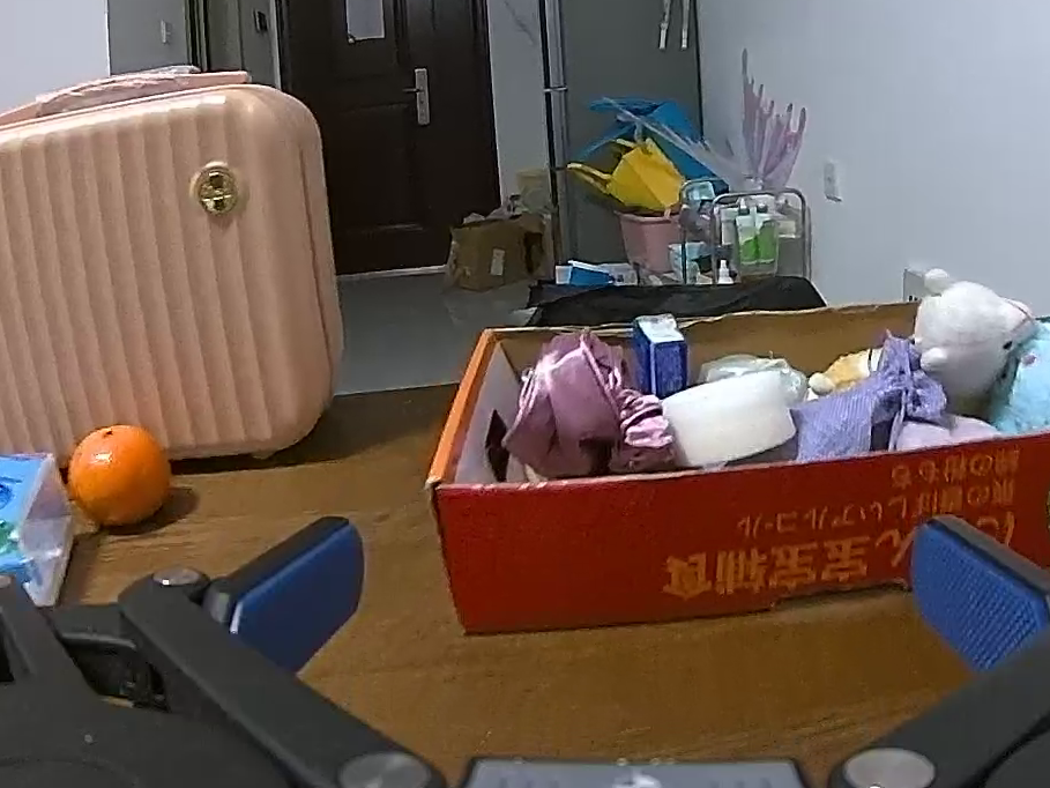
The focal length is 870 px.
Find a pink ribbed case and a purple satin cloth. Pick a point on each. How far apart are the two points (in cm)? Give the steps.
Pink ribbed case: at (76, 282), depth ≈ 45.5 cm
Purple satin cloth: at (583, 423), depth ≈ 38.3 cm
Offset in the image plane ≈ 33.2 cm
Depth offset = 45.5 - 38.3 = 7.2 cm
Total distance = sqrt(offset in the image plane^2 + depth offset^2) = sqrt(33.2^2 + 7.2^2) = 34.0 cm
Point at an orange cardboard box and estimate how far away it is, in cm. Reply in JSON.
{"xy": [571, 552], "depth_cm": 33.2}
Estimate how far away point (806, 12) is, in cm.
203.0
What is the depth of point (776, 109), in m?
2.320
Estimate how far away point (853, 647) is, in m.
0.318
